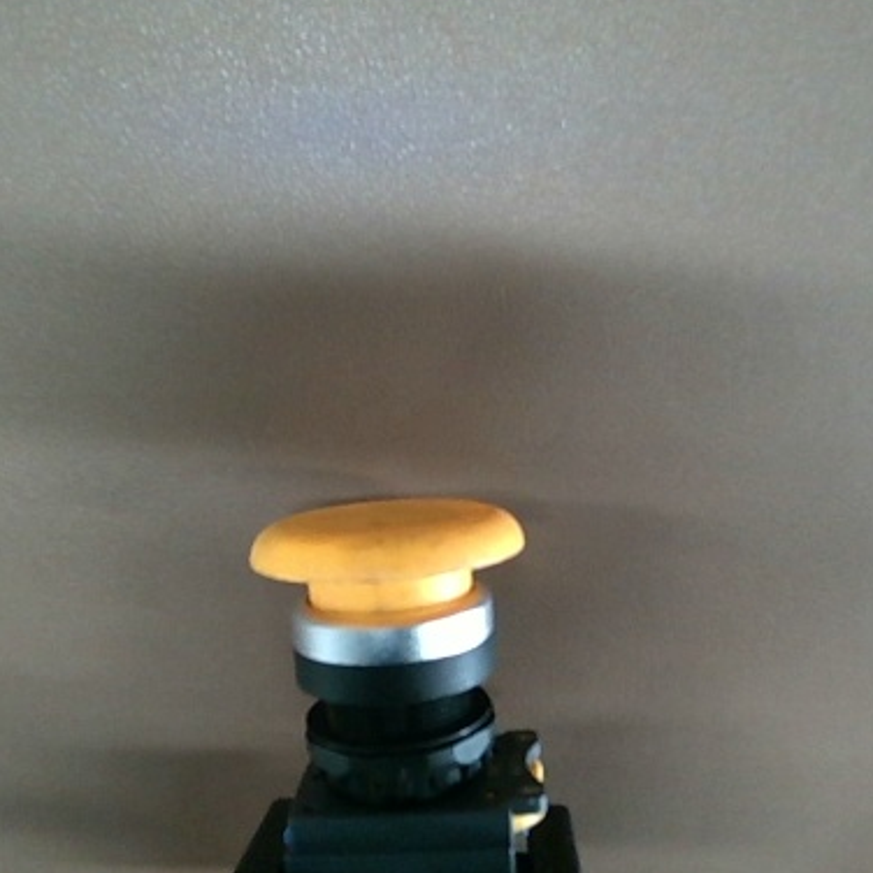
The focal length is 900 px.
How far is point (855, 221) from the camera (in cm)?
14.1
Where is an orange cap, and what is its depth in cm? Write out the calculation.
Pixel: (386, 539)
Endpoints: (249, 561), (523, 547)
Apparent span = sqrt((523 - 249)^2 + (561 - 547)^2) = 274 px
Real span ≈ 4.0 cm
Distance from the camera = focal length * real span / apparent span = 900 * 4.0 / 274 = 13.1 cm
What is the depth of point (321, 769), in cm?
13.8
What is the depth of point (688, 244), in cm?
14.1
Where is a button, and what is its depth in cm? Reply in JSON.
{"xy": [398, 667], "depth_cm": 12.6}
